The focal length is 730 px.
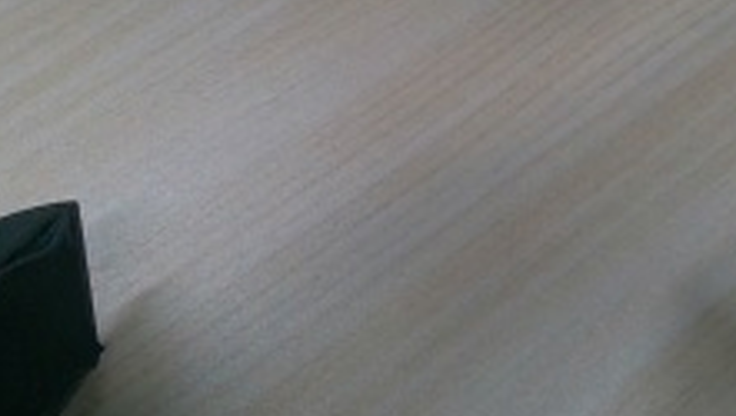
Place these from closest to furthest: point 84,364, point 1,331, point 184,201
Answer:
point 1,331
point 84,364
point 184,201

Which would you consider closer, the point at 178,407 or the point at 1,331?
the point at 1,331

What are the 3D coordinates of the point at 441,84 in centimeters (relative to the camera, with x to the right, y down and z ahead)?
(1.2, -2.1, 12.1)

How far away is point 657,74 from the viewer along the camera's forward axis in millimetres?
122

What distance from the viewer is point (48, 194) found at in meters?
0.114

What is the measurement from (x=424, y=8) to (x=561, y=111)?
0.031 metres

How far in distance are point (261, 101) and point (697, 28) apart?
77 mm

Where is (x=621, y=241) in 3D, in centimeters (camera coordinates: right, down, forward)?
(3.8, 0.5, 10.9)

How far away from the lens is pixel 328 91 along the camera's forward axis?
0.397 feet

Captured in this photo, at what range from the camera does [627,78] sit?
0.399 ft

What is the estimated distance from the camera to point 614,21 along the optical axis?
12.7 centimetres

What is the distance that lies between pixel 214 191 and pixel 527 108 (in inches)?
2.07

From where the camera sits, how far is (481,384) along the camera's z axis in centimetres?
10.1

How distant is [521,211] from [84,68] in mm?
77

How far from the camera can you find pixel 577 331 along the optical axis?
10.4cm

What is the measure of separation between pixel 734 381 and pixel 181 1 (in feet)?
0.356

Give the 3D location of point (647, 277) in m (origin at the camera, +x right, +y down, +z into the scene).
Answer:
(0.041, 0.010, 0.107)

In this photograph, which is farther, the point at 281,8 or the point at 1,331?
the point at 281,8

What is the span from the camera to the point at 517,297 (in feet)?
0.348

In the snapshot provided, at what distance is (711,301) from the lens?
0.105 meters

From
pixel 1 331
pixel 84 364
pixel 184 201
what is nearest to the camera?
pixel 1 331
